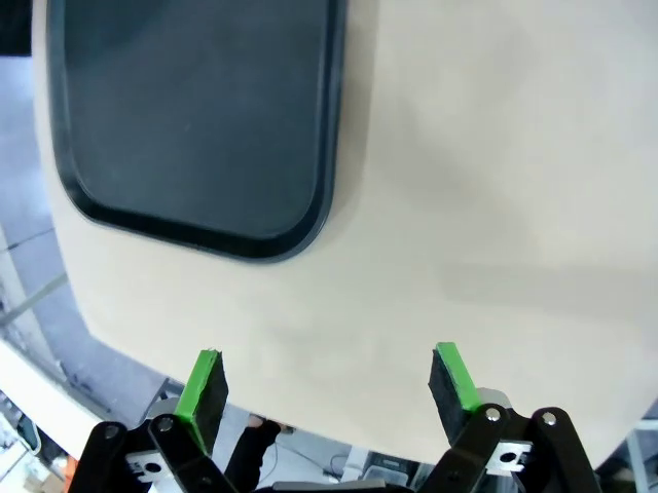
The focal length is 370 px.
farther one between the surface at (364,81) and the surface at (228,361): The surface at (228,361).
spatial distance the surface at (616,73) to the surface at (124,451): 9.8in.
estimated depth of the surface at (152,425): 3.5in.
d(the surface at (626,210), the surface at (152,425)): 9.2in.
